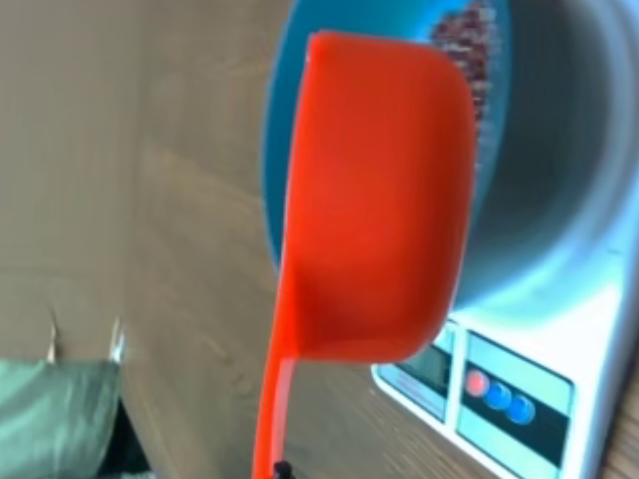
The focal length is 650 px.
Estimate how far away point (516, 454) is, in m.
0.286
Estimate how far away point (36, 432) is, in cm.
124.4
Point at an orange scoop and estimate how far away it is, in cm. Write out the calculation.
Location: (382, 134)
Edge pixels: (280, 274), (452, 295)
Size in pixels = √((452 - 280)² + (295 - 274)²) = 173 px
Actual size ≈ 2.9 cm
Distance = focal length × actual size / size in pixels = 650 × 2.9 / 173 = 10.9 cm
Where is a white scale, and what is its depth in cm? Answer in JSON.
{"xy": [512, 386], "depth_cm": 28.5}
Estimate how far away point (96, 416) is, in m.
1.286
